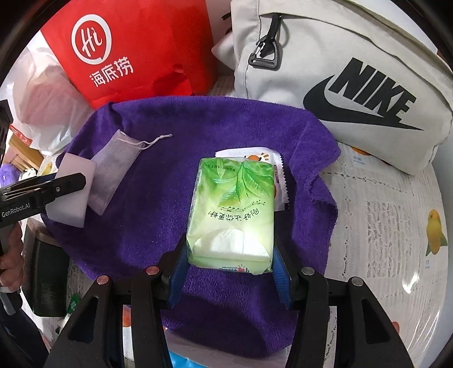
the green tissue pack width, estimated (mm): 53
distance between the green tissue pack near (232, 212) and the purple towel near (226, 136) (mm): 100
